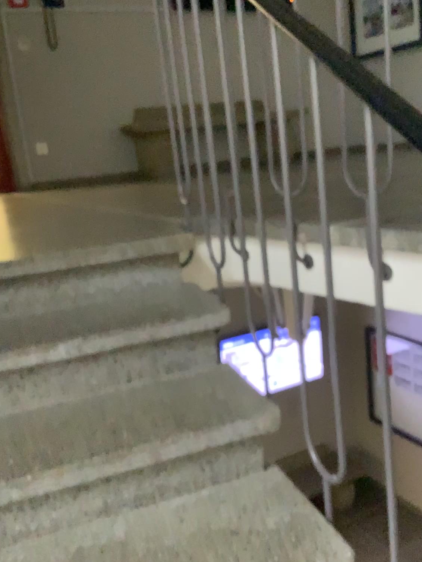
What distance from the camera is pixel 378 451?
109 cm

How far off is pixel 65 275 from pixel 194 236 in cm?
39

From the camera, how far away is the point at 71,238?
79.8 inches

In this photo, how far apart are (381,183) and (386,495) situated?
1361 millimetres

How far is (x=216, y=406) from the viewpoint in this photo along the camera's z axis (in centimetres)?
139

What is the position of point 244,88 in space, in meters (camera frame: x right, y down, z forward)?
(0.07, -0.39, 1.24)

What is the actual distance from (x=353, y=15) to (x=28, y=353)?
108 centimetres

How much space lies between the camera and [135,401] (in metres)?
1.45

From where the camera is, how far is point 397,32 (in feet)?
4.25

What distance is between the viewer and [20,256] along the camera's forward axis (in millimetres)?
1826

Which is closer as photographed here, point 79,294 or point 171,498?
point 171,498

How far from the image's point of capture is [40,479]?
1.20 metres

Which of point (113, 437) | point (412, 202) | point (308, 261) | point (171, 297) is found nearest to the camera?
point (113, 437)

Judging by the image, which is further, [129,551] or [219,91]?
[219,91]

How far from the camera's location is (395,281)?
1.39 metres

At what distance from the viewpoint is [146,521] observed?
1222 mm

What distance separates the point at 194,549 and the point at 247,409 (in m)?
0.33

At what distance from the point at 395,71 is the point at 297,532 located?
3.24 feet

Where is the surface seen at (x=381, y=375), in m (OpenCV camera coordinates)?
(0.27, 0.15, 0.94)

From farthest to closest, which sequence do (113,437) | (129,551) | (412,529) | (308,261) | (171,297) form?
(171,297), (308,261), (113,437), (129,551), (412,529)

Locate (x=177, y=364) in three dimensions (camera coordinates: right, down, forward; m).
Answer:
(-0.09, 0.22, 1.56)

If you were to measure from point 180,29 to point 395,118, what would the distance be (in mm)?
948

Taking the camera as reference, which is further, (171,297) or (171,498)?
(171,297)
